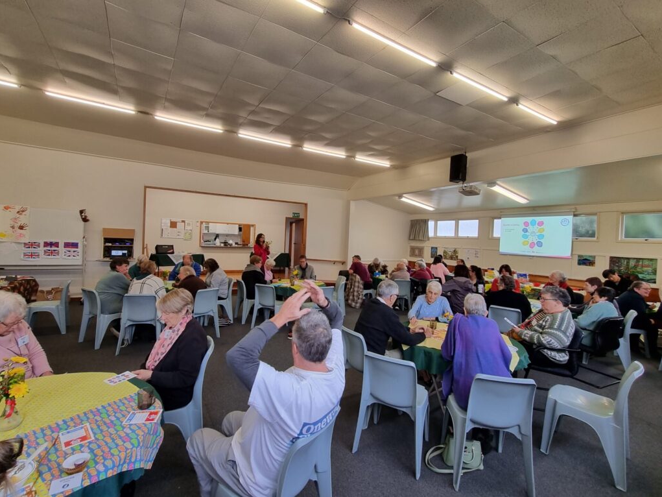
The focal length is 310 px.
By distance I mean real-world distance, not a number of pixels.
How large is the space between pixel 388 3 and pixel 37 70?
184 inches

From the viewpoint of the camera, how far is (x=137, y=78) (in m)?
4.20

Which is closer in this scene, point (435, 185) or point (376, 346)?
point (376, 346)

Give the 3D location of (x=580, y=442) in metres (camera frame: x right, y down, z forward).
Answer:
(2.12, 1.64, 2.63)

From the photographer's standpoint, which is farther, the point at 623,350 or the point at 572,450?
the point at 623,350

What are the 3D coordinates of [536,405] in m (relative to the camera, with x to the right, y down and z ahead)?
(2.14, 1.63, 3.22)

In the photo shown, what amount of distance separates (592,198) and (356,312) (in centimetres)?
589

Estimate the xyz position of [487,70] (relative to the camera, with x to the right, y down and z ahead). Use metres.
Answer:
(1.82, -2.07, 3.60)

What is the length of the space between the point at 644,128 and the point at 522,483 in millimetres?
4944

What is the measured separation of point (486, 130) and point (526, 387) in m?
4.85

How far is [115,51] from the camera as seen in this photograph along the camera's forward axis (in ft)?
11.8

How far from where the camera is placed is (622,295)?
15.6 ft

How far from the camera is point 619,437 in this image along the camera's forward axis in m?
2.11

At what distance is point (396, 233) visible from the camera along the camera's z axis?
1185 cm

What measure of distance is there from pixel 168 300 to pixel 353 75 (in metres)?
3.36

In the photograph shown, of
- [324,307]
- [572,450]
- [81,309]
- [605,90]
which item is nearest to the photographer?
[324,307]

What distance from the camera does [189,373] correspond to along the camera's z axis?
197cm

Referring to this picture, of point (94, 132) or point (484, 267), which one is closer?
point (94, 132)

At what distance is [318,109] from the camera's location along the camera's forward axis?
195 inches

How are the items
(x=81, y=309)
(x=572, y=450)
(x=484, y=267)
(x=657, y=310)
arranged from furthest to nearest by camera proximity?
(x=484, y=267), (x=81, y=309), (x=657, y=310), (x=572, y=450)

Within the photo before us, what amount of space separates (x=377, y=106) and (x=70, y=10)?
3648mm

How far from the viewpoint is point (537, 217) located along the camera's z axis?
8203 mm

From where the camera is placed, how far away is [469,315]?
226cm
